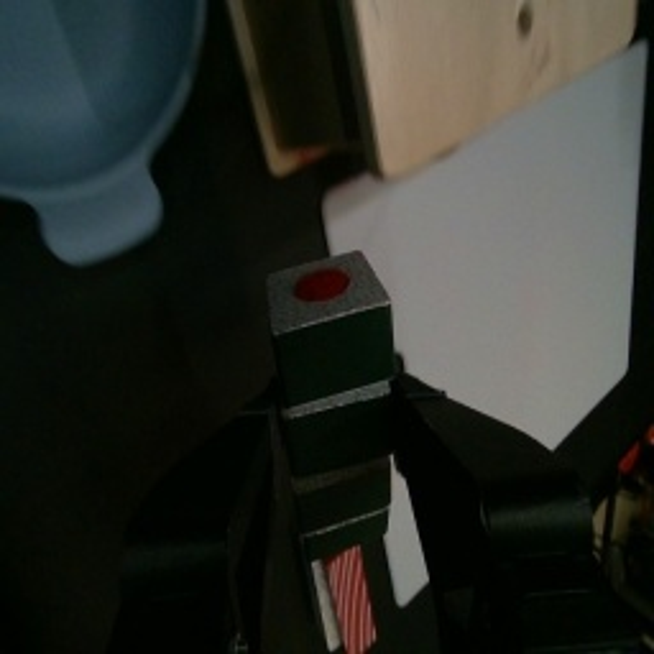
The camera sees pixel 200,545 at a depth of 7 cm.
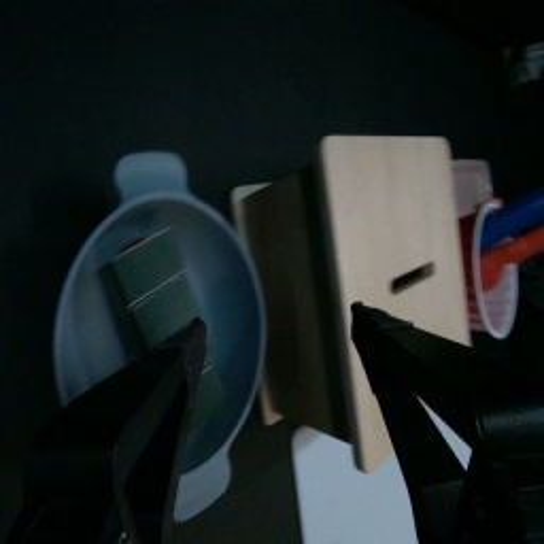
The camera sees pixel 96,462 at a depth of 7 cm.
